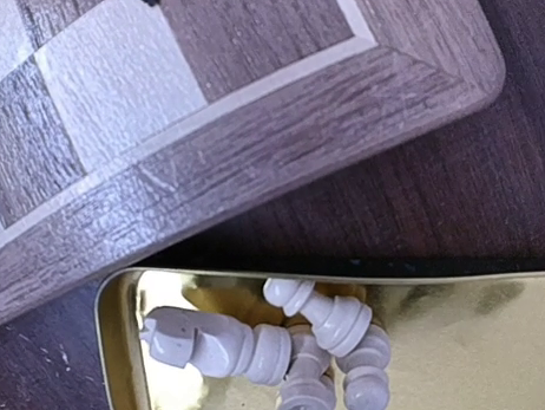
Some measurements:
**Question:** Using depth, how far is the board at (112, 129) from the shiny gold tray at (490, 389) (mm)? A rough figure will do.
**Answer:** 137 mm

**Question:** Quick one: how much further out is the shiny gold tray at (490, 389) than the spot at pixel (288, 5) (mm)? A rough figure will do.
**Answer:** 45 mm

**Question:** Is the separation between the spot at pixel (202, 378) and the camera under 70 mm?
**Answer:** no

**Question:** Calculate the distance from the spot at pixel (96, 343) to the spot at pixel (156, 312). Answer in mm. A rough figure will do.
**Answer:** 41 mm

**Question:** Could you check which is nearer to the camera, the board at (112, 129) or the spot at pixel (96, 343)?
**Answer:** the board at (112, 129)

